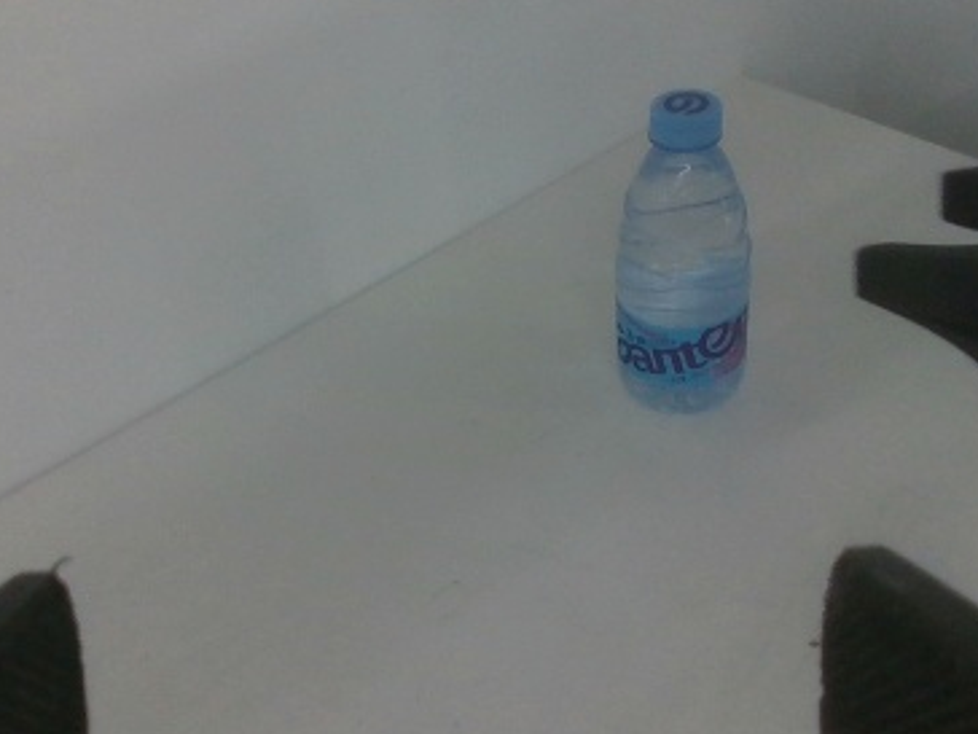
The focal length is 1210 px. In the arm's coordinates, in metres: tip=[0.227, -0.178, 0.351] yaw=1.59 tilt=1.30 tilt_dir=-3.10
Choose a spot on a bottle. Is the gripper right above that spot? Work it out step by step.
Bottle: at (686, 211)
Where the gripper would land: below the picture
Gap right in the picture ≈ 0.098 m
Gap up in the picture ≈ 0.387 m
Picture right, in the arm's axes = (cos(yaw), sin(yaw)) = (cos(1.59), sin(1.59)) = (-0.019, 1.000)
Picture up, in the arm's axes = (-sin(yaw), cos(yaw)) = (-1.000, -0.019)
Move = gap right * picture right + gap up * picture up = 0.098 * (-0.019, 1.000) + 0.387 * (-1.000, -0.019) = (-0.389, 0.091) m
New position = tip + move = (0.227, -0.178) + (-0.389, 0.091) = (-0.162, -0.087) m
Distance to move = sqrt((-0.389)^2 + 0.091^2) = 0.400 m
Lined up (within 0.02 m)? 0.400 >= 0.02, so no
